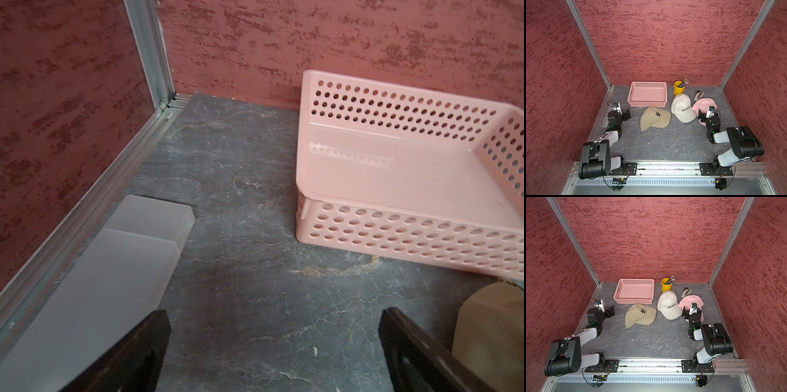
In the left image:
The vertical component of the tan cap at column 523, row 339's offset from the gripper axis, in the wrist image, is 5 centimetres down.
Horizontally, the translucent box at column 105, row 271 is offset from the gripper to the left.
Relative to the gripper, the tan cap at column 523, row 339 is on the right.
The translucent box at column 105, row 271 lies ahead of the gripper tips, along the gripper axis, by 7 centimetres.
